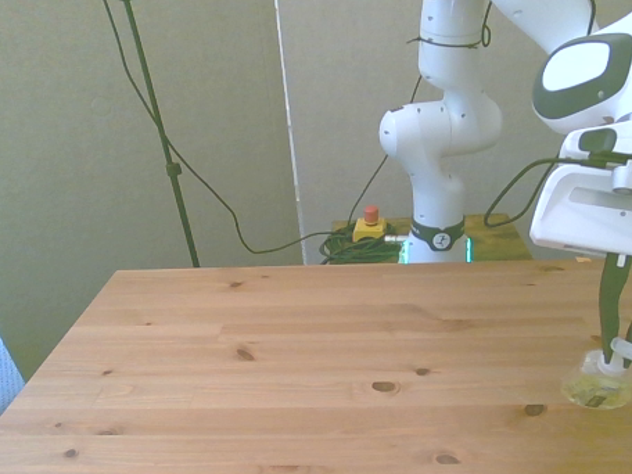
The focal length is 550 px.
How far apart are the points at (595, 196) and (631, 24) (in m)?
0.167
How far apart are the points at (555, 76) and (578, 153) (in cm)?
10.1
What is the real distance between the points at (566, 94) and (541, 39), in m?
0.209
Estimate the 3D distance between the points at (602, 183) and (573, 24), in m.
0.288
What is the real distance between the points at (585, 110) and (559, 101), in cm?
2.7
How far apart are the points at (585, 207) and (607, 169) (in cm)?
3.7
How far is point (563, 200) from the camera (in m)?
0.508
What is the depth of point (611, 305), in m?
0.495
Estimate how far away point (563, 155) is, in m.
0.512
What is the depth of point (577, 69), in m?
0.524
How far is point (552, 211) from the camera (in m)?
0.509
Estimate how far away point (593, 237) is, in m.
0.498
